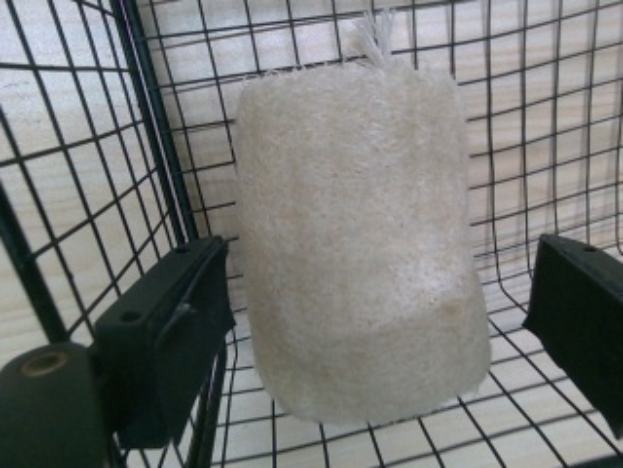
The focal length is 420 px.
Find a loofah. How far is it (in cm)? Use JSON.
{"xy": [365, 301], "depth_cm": 9.0}
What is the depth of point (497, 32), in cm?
14.0
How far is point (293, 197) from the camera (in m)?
0.087
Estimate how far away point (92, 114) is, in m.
0.128
